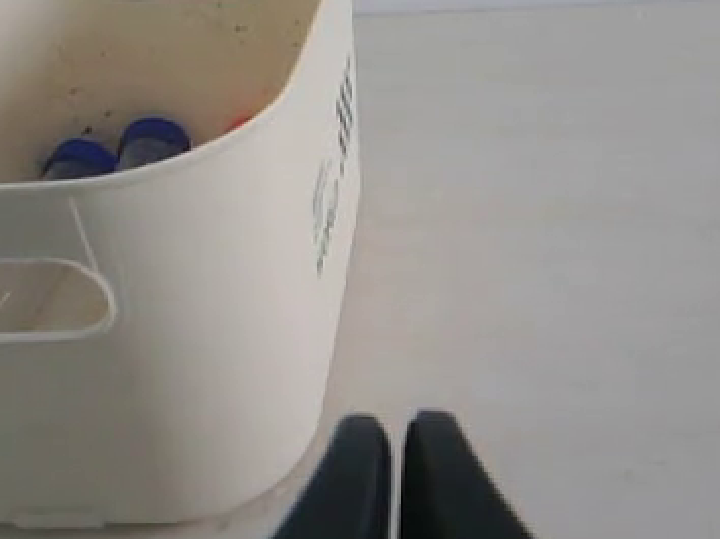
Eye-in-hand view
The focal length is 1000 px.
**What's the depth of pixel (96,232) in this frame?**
Depth: 0.253 meters.

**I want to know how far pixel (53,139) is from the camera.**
It's roughly 0.496 meters from the lens.

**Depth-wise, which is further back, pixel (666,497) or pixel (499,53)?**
The farther one is pixel (499,53).

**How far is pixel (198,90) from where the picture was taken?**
About 0.499 meters.

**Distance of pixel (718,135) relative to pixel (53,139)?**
Straight line: 0.330 meters.

